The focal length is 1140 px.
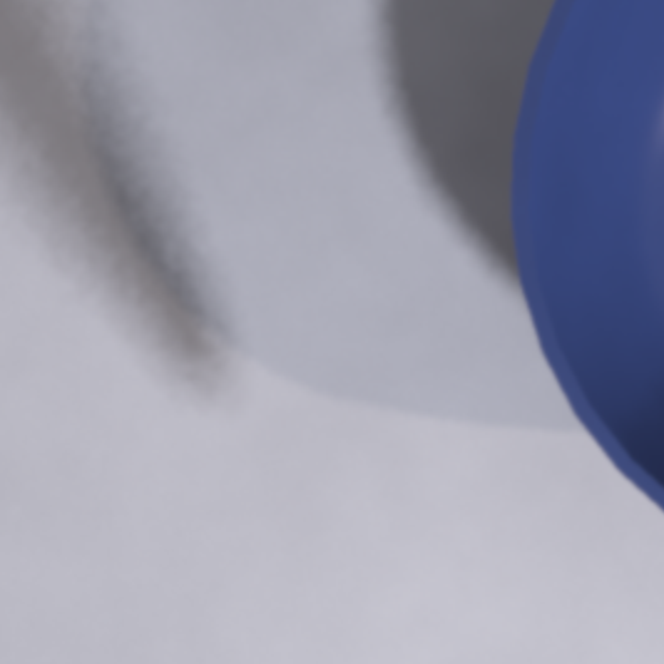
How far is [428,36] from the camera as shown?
0.240 metres

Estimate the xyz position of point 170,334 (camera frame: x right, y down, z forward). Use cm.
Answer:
(-3.4, 0.1, 24.4)

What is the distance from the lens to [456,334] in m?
0.239

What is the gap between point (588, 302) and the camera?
213 mm

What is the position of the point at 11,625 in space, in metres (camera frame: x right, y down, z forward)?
(-0.070, 0.064, 0.248)

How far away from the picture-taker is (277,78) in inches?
9.54

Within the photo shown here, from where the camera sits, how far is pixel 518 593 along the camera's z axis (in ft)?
0.782

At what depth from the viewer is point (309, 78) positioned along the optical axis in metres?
0.242

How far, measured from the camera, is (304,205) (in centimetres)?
24.2

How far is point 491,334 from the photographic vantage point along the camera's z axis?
0.239 m

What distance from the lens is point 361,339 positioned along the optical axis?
241 millimetres

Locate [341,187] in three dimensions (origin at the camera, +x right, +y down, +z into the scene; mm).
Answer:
(2, -30, 241)
